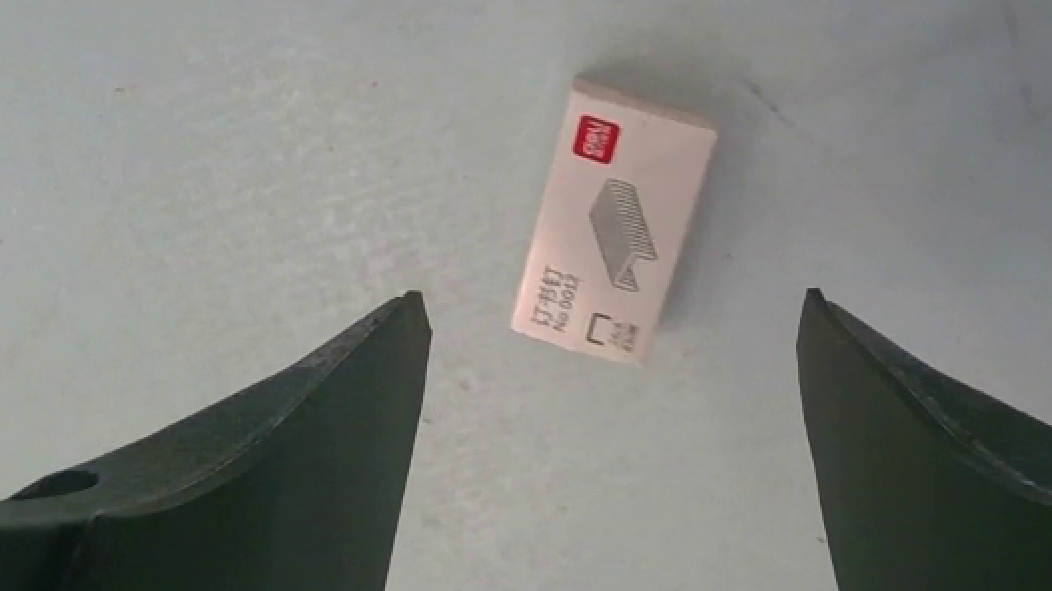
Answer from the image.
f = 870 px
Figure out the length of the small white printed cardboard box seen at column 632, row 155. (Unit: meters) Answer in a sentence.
The estimate for the length of the small white printed cardboard box seen at column 632, row 155 is 0.055 meters.
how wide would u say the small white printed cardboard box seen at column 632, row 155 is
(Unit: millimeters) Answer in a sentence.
The real width of the small white printed cardboard box seen at column 632, row 155 is roughly 30 millimeters.
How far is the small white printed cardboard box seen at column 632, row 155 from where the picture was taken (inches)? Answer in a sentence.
The small white printed cardboard box seen at column 632, row 155 has a depth from the camera of 6.8 inches.
